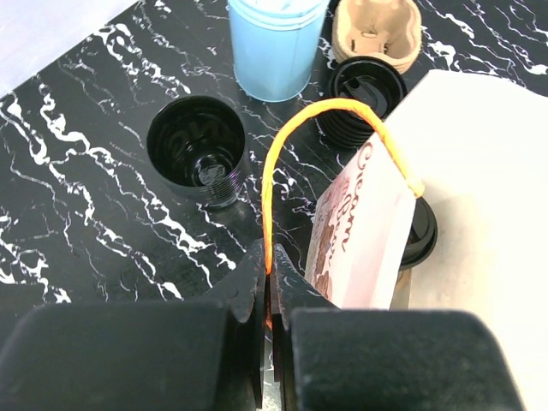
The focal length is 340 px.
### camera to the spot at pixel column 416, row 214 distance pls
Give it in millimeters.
Approximately 296 mm.

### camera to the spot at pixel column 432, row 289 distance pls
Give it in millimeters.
Approximately 313 mm.

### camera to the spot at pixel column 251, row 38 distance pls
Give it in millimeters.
Approximately 343 mm.

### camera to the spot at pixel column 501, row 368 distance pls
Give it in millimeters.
Approximately 31 mm.

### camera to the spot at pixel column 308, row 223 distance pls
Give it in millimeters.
Approximately 416 mm.

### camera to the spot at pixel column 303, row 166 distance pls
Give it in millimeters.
Approximately 432 mm.

